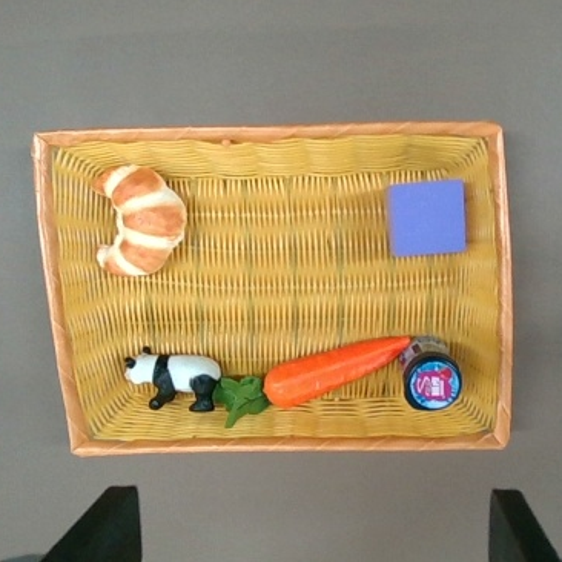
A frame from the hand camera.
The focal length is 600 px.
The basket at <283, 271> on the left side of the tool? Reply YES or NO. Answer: YES
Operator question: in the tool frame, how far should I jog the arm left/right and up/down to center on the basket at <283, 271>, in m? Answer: 0.056 left, then 0.054 up
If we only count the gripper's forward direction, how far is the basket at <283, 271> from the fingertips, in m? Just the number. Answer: 0.409
